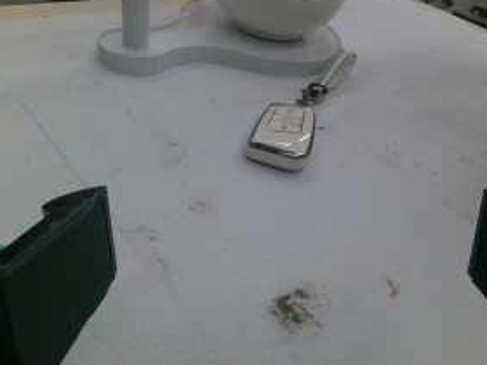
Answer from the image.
<question>The fob at pixel x=280, y=141 and the white round bowl at pixel x=280, y=6: which of them is farther from the lens? Use a full sentence.</question>
<answer>Of the fob at pixel x=280, y=141 and the white round bowl at pixel x=280, y=6, the one farther from the camera is the white round bowl.</answer>
<question>Does a 7cm opening suffice to grasp the fob at pixel x=280, y=141 across its width? Write 1 for yes and 0 for no.</question>
<answer>1</answer>
